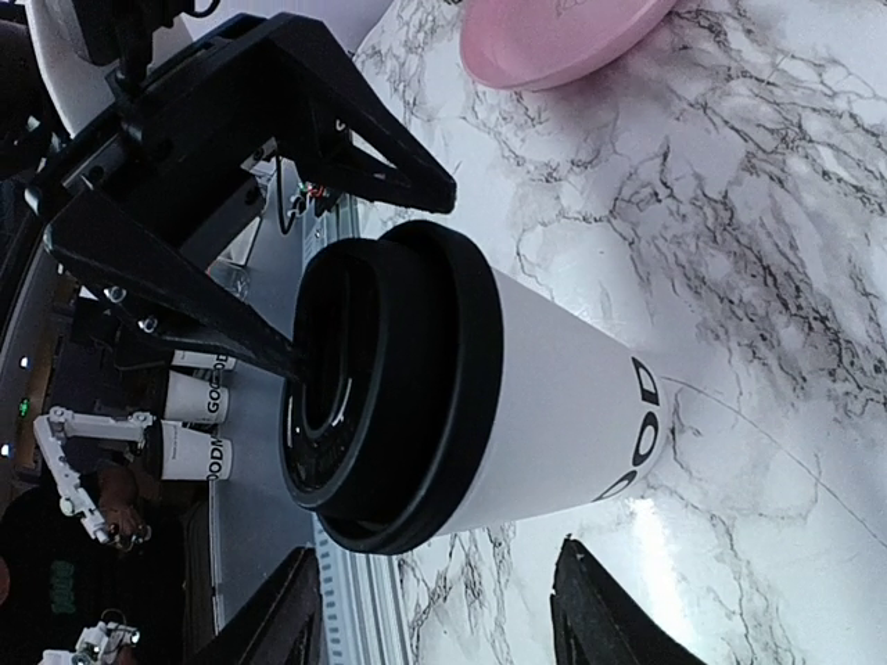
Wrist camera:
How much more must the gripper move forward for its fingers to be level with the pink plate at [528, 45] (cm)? 27 cm
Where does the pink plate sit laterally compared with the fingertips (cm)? 7 cm to the right
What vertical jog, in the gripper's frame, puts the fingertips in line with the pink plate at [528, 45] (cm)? 14 cm up
